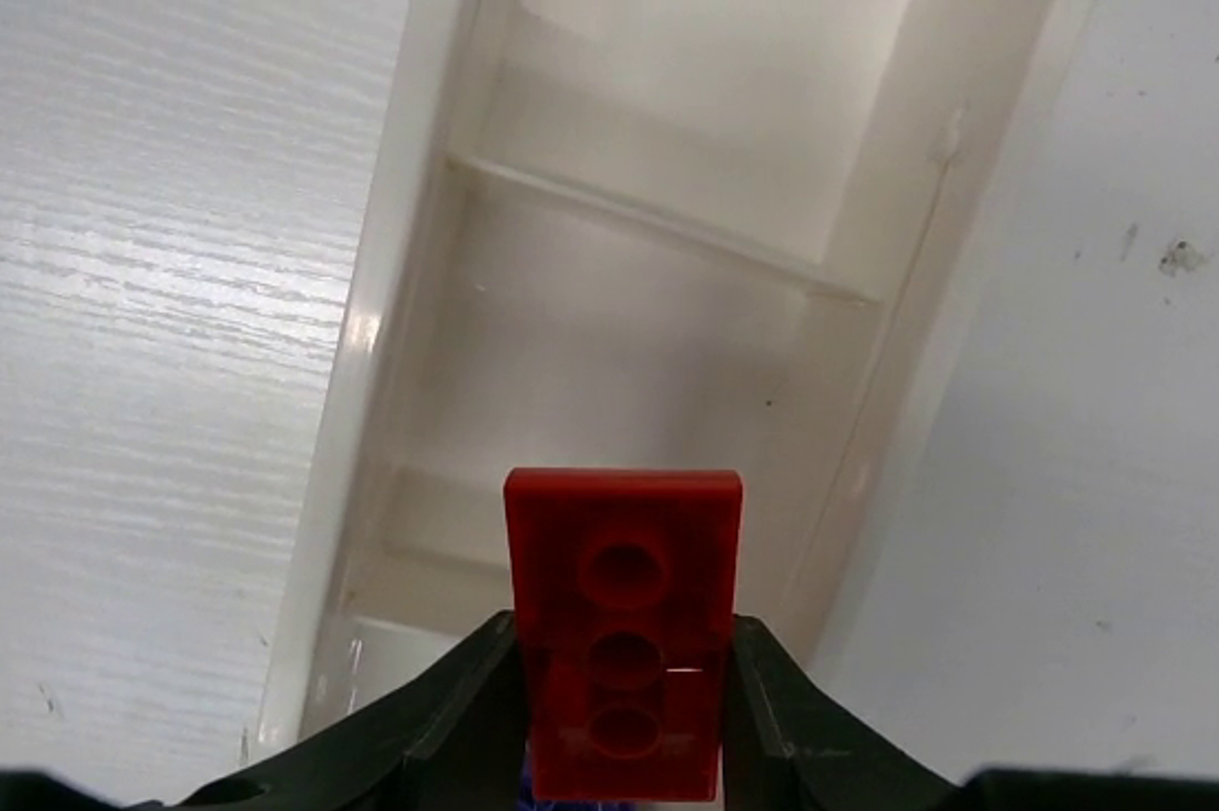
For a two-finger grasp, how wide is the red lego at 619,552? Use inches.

1.3 inches

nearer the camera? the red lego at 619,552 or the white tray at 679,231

The red lego

